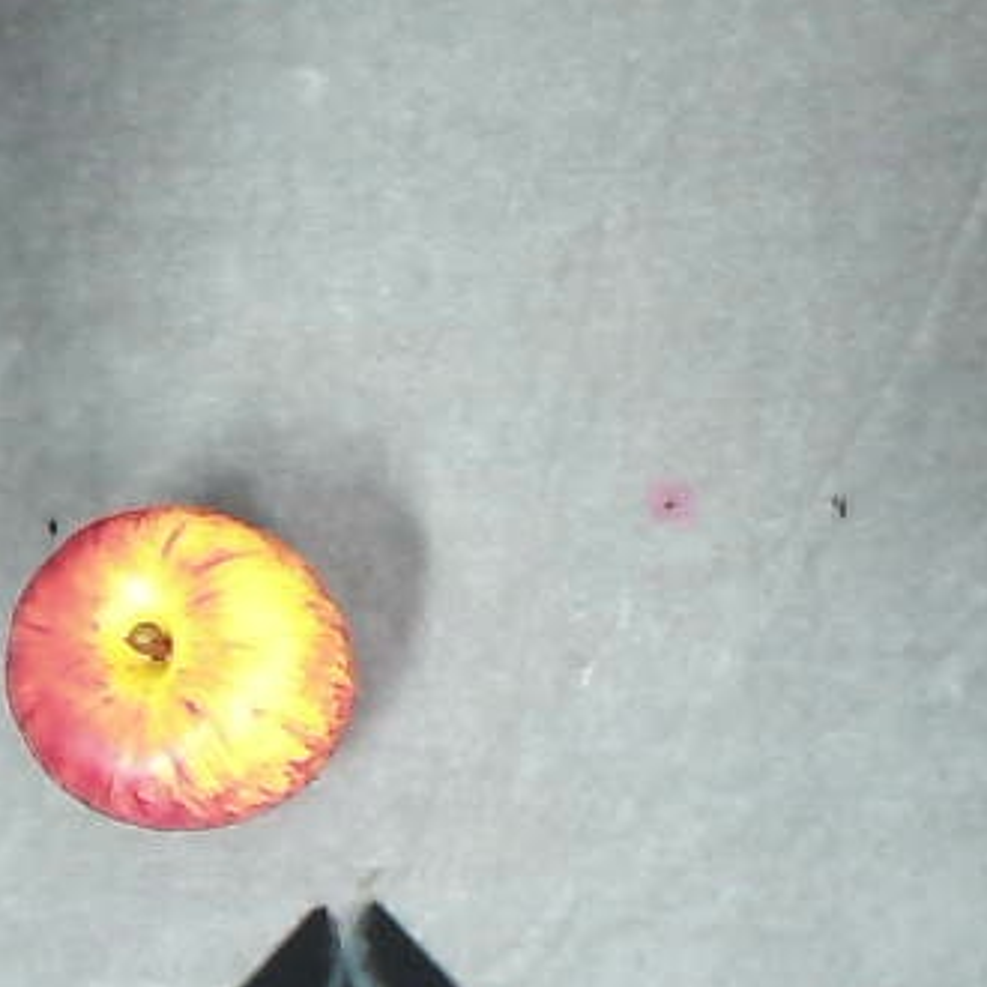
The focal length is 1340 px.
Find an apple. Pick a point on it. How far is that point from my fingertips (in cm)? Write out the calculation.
Where the fingertips would meet: pixel (351, 940), depth ≈ 13.4 cm
Apple: pixel (180, 662), depth ≈ 28.6 cm
Forward = object depth − fingertip depth = 28.6 − 13.4 = 15.2 cm
Right of the fingertips ≈ -3.6 cm
Down from the fingertips ≈ -3.0 cm
Total distance = √(forward² + right² + down²) = √(15.2² + (-3.6)² + (-3.0)²) = 15.9 cm
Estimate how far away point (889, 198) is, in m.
0.31
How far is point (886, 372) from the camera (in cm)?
31.2
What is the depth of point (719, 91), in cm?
32.5
